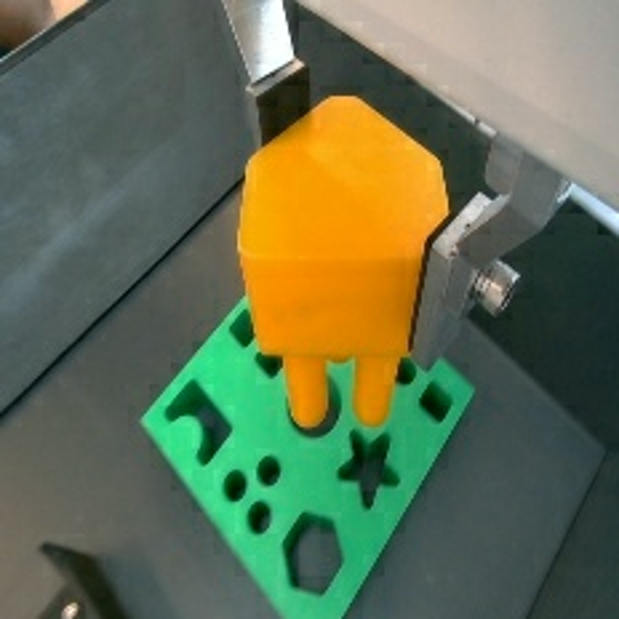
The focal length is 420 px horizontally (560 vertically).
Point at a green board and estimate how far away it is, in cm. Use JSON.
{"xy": [310, 516], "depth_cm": 37.4}
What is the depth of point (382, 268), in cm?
12.2
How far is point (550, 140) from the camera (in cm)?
6.8
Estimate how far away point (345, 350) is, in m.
0.15
